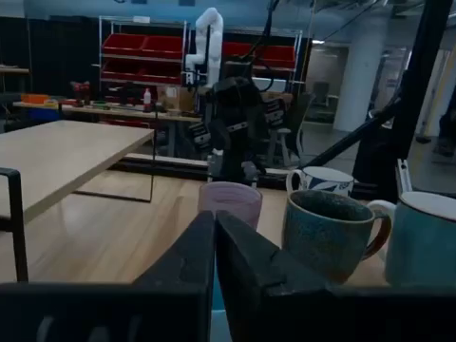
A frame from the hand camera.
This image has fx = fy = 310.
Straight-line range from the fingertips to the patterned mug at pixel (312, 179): 40.3cm.
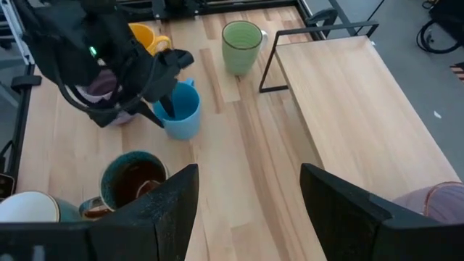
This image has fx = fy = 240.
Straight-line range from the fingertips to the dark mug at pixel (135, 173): 35.8cm.
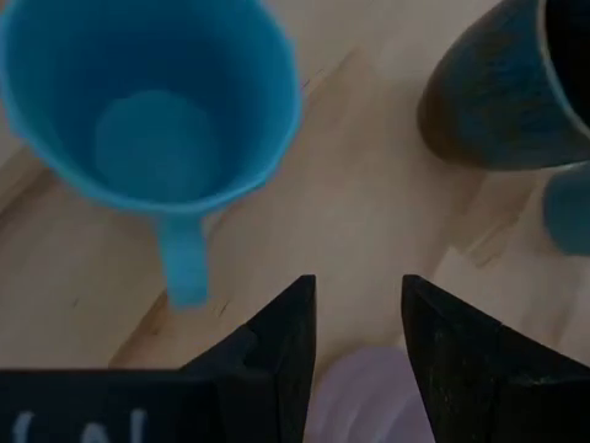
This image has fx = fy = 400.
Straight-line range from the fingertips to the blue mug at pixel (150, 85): 16.2cm.
